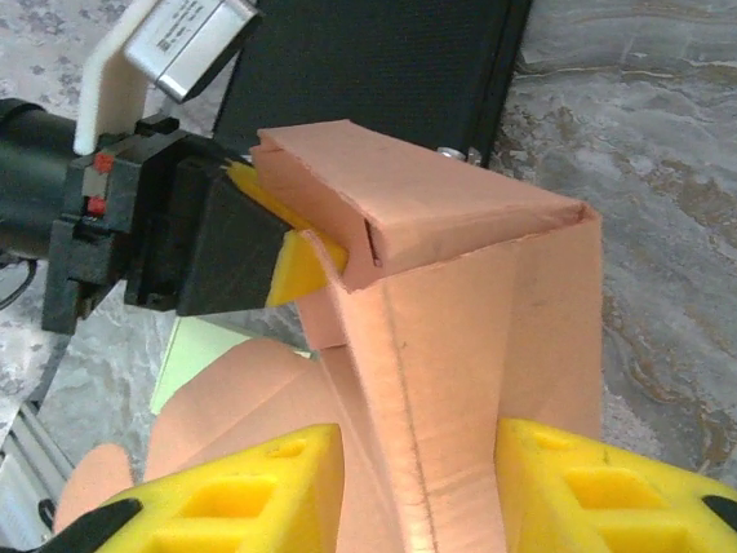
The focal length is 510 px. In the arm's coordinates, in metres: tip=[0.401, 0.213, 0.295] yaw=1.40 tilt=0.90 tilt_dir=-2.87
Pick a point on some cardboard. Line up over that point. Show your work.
Cardboard: pixel (457, 323)
Going straight down, the gripper lands at: (629, 433)
Gap right in the picture ≈ 0.017 m (measured parallel to the ground, though from here the point appears left of the landing spot)
Gap up in the picture ≈ 0.017 m
Picture right, in the arm's axes = (cos(yaw), sin(yaw)) = (cos(1.40), sin(1.40)) = (0.170, 0.985)
Picture up, in the arm's axes = (-sin(yaw), cos(yaw)) = (-0.985, 0.170)
Move = gap right × picture right + gap up × picture up = 0.017 × (0.170, 0.985) + 0.017 × (-0.985, 0.170) = (-0.014, 0.020) m
New position = tip + move = (0.401, 0.213) + (-0.014, 0.020) = (0.387, 0.233) m
Length of the move = √((-0.014)² + 0.020²) = 0.024 m
Lined up to begin with (within 0.02 m)? 0.024 ≥ 0.02, so no
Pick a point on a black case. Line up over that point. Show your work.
Black case: pixel (394, 40)
Going straight down, the gripper lands at: (629, 433)
Gap right in the picture ≈ -0.125 m
Gap up in the picture ≈ 0.310 m
Picture right, in the arm's axes = (cos(yaw), sin(yaw)) = (cos(1.40), sin(1.40)) = (0.170, 0.985)
Picture up, in the arm's axes = (-sin(yaw), cos(yaw)) = (-0.985, 0.170)
Move = gap right × picture right + gap up × picture up = -0.125 × (0.170, 0.985) + 0.310 × (-0.985, 0.170) = (-0.327, -0.070) m
New position = tip + move = (0.401, 0.213) + (-0.327, -0.070) = (0.074, 0.143) m
Length of the move = √((-0.327)² + (-0.070)²) = 0.334 m
Lined up to begin with (within 0.02 m)? 0.334 ≥ 0.02, so no
